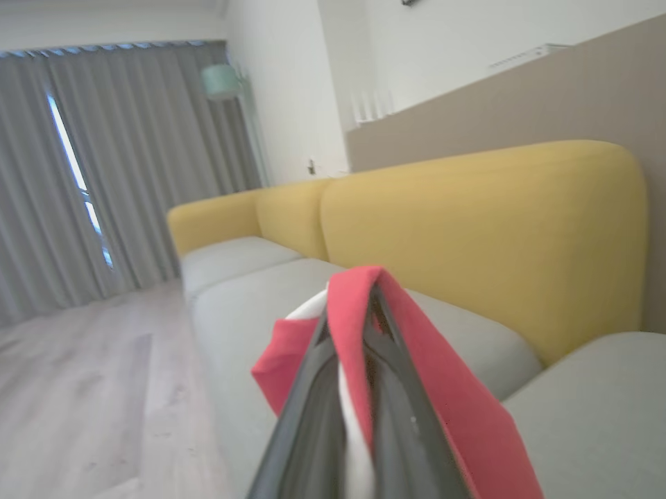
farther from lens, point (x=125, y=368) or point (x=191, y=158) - Point (x=191, y=158).
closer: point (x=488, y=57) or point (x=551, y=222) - Point (x=551, y=222).
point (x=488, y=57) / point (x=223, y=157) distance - 2.74 m.
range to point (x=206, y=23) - 3.20 m.
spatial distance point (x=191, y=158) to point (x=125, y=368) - 2.22 m.
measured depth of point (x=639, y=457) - 0.30 m.
